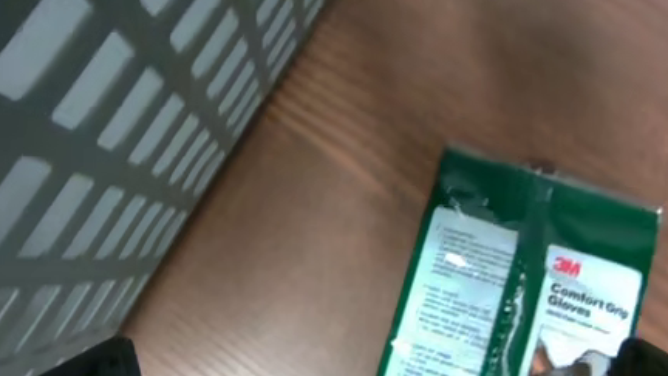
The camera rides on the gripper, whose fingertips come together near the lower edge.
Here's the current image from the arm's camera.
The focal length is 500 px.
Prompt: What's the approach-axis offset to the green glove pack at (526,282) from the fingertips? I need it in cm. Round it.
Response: 16 cm ahead.

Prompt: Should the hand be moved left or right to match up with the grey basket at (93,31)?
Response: Left, no doubt.

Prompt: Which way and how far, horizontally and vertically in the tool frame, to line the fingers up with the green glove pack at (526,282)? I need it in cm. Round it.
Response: It's 9 cm right and 10 cm down in the gripper's frame.

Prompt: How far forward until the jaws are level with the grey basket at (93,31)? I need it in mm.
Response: It's 48 mm.

